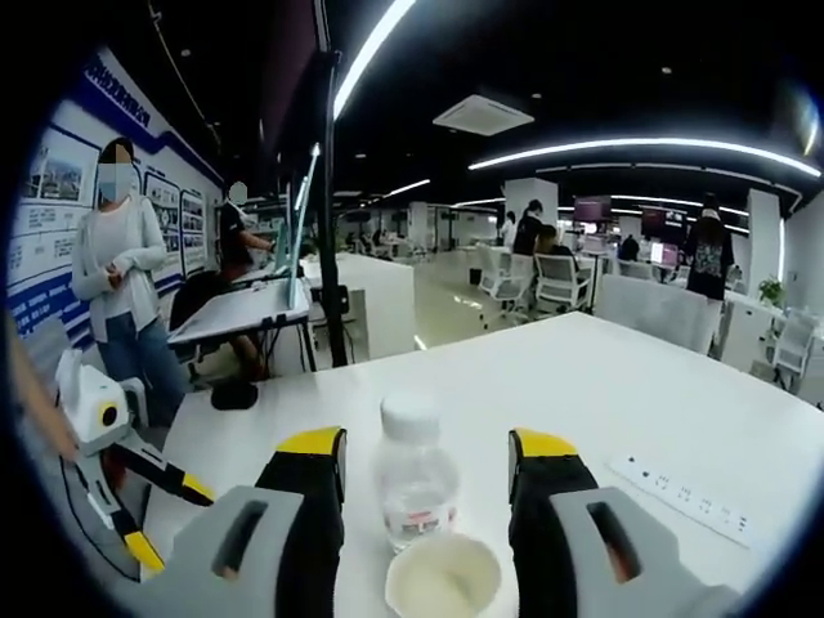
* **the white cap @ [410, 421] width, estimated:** 2.9 cm
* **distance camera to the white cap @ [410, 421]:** 12.8 cm
